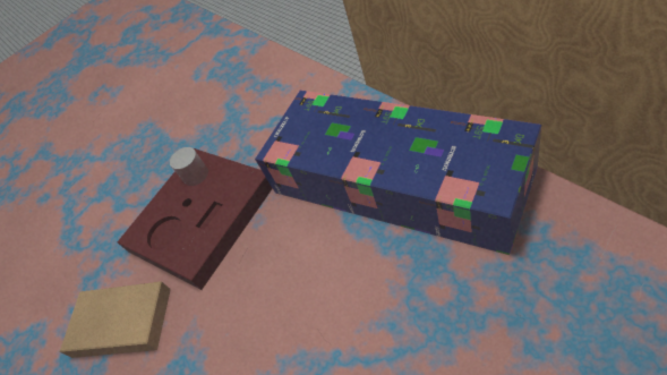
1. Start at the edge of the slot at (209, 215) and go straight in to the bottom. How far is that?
0.004 meters
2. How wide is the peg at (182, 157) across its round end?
0.021 meters
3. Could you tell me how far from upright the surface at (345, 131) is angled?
90 degrees
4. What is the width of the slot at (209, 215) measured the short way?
0.009 meters
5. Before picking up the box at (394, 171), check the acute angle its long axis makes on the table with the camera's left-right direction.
26 degrees
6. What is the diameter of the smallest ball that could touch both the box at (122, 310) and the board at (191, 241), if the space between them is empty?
0.009 meters
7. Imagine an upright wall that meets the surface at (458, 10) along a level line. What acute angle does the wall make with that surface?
0 degrees
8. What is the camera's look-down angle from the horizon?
50 degrees
